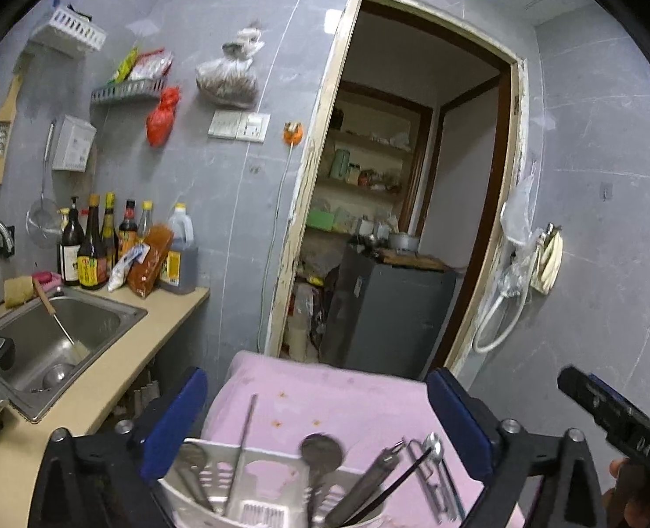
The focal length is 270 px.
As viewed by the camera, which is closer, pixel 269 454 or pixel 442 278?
pixel 269 454

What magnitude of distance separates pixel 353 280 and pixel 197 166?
937mm

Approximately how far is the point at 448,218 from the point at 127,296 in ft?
5.287

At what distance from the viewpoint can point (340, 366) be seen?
1319 mm

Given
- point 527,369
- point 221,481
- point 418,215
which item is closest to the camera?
point 221,481

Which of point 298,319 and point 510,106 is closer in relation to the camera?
point 510,106

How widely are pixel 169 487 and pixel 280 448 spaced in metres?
0.217

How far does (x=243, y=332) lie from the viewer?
0.819m

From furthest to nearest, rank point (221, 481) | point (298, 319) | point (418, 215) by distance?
point (418, 215)
point (298, 319)
point (221, 481)

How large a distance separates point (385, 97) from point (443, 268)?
56.33 inches

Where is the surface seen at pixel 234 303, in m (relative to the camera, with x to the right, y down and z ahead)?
(-0.278, 0.117, 0.795)

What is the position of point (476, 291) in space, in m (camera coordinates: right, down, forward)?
(0.566, 0.090, 0.896)

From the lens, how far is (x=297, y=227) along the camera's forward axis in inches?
30.54

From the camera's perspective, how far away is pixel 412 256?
1.324 metres

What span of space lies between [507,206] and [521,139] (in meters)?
0.302

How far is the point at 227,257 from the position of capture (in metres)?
0.763

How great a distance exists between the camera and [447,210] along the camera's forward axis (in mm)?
1529

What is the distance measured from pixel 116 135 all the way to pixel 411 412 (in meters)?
1.137

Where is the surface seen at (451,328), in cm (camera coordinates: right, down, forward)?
(51.5, 25.3, 99.2)

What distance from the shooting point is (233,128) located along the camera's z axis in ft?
2.203

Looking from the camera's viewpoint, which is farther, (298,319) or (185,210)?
(298,319)

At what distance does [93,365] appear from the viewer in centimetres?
31.2

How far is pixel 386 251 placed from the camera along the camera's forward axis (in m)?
1.379
